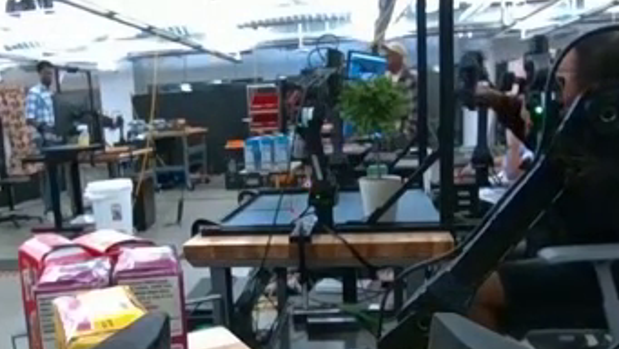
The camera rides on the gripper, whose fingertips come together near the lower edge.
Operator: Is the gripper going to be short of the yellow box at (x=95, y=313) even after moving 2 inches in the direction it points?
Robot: yes
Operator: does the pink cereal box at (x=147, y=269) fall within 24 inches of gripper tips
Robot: yes
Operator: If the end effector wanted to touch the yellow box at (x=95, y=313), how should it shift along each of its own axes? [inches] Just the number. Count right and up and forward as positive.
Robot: [-3.3, -2.8, 5.8]
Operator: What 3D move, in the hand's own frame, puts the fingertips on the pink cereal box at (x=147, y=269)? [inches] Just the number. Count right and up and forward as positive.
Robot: [-3.0, -3.3, 9.2]
